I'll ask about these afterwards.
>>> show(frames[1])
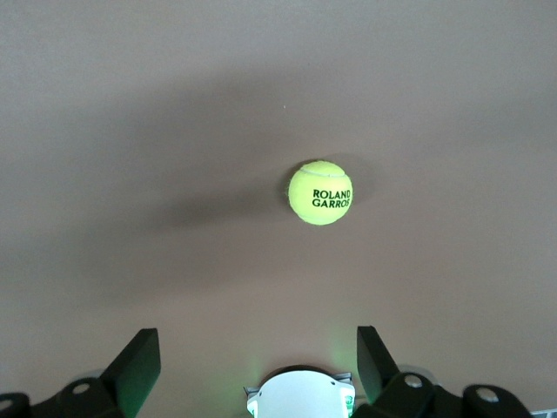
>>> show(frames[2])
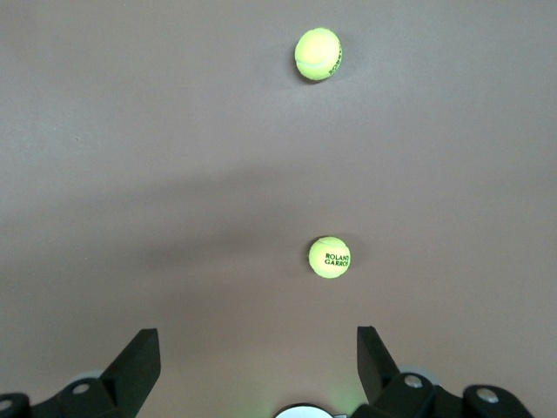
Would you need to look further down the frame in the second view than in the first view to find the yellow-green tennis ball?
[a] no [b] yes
[a] no
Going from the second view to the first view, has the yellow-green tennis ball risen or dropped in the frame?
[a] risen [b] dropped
[b] dropped
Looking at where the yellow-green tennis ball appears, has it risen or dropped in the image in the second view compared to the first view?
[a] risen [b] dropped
[a] risen
